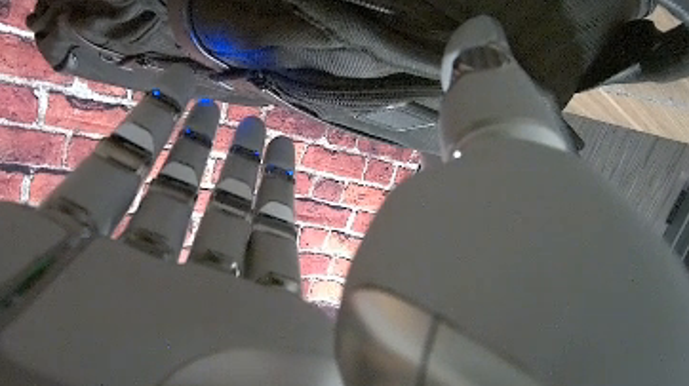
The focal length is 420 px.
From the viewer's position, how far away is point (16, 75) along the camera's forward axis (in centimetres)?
57.6

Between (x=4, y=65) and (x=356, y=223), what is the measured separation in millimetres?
877

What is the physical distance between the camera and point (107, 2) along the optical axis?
22.1 cm

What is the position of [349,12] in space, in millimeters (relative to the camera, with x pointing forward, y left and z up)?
(152, -1, 61)

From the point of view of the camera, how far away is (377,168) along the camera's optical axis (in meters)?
1.162

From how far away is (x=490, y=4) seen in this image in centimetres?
18.0

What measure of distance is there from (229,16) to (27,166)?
0.681 meters

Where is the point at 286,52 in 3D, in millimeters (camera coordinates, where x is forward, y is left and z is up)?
(175, 25, 55)

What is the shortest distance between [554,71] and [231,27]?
16.6 cm

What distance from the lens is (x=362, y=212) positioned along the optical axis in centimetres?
119.1

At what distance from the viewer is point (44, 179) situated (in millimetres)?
668

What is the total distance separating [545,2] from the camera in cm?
20.0

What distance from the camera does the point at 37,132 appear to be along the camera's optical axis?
0.630 metres

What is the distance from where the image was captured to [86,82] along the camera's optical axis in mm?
653

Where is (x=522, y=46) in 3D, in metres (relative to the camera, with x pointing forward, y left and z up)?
(0.210, -0.080, 0.063)
